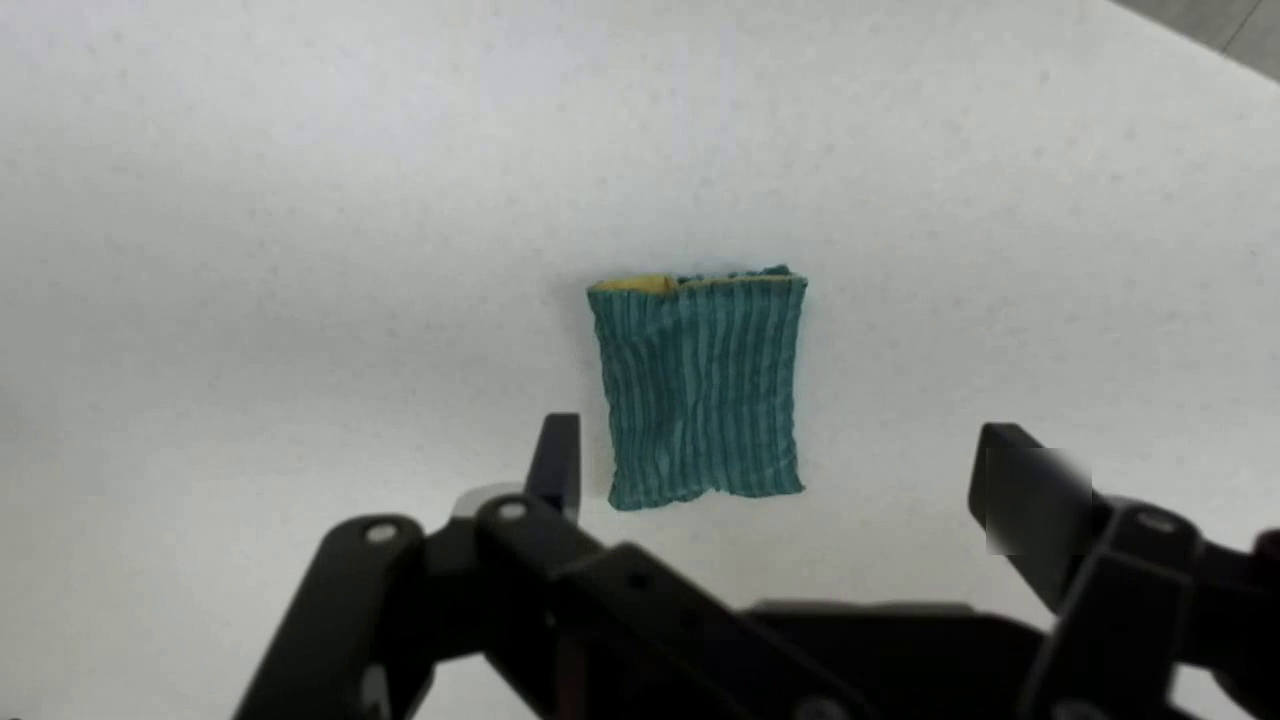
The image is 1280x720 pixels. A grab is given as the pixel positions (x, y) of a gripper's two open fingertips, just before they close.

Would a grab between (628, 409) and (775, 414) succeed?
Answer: No

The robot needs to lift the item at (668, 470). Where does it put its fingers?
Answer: [[591, 391], [810, 388]]

